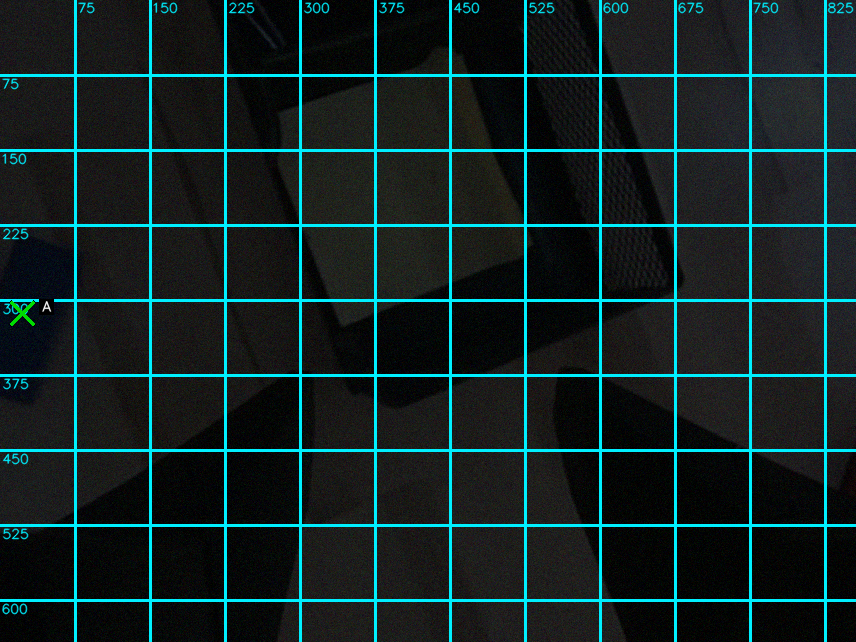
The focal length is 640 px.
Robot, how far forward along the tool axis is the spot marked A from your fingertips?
Roughly 0.085 m.
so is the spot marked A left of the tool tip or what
Yes.
